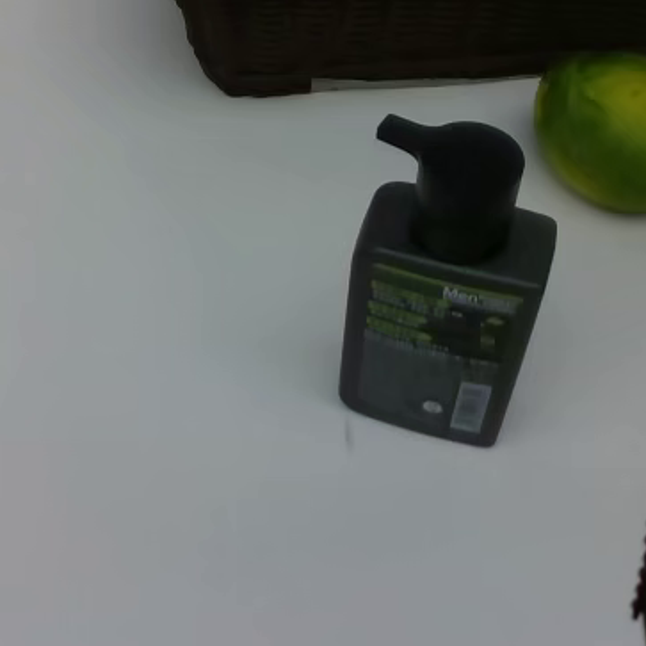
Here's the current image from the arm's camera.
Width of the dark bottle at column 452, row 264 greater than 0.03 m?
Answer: yes
